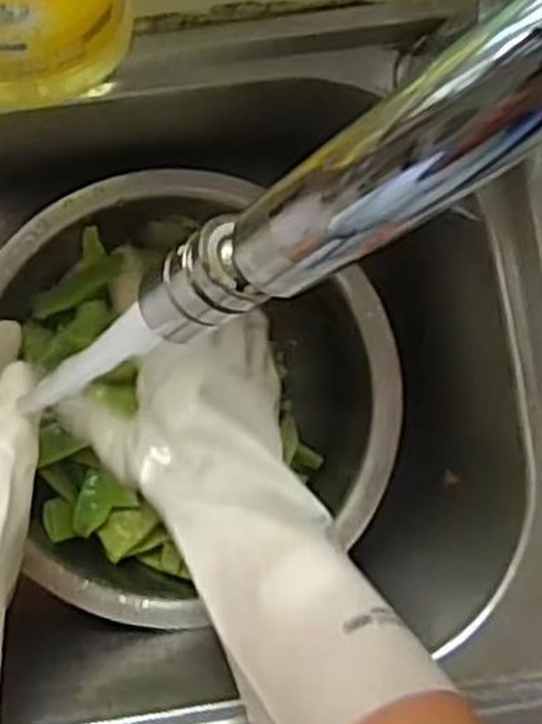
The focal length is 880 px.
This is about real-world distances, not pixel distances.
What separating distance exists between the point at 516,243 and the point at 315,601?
0.216 m

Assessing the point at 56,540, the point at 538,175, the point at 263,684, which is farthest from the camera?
the point at 56,540

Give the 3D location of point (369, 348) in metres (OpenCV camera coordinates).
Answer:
(0.059, -0.011, 0.580)

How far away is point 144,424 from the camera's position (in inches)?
20.48

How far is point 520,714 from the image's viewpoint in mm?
498

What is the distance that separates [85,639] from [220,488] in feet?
0.553

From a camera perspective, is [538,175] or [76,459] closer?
[538,175]

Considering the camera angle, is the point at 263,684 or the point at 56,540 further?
the point at 56,540

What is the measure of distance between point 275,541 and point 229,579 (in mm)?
30

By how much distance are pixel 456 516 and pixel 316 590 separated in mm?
167

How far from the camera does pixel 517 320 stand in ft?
1.652

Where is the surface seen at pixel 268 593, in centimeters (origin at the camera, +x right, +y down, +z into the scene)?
(-0.4, 10.7, 44.0)

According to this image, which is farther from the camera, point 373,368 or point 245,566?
point 373,368

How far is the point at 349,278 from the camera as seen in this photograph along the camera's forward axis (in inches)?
22.51

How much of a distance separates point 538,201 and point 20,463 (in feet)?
1.000

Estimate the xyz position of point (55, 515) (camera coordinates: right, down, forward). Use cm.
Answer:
(-14.2, 9.9, 57.6)

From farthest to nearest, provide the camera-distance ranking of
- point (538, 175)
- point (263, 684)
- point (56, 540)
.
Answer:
point (56, 540) → point (538, 175) → point (263, 684)

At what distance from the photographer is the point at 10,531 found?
446 millimetres

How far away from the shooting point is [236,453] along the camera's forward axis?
504 mm

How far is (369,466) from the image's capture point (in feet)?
1.935

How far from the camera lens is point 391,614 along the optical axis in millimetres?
435

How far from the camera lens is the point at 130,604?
1.835ft

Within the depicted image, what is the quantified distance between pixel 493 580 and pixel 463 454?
0.272 feet
